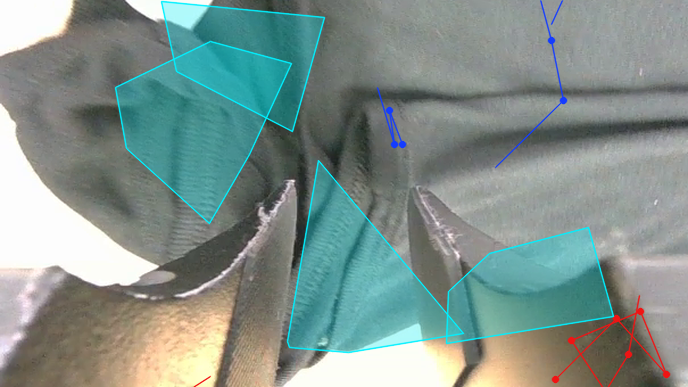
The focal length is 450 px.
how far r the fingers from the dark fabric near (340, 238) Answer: The dark fabric near (340, 238) is located 3.7 cm from the end effector's fingertips.
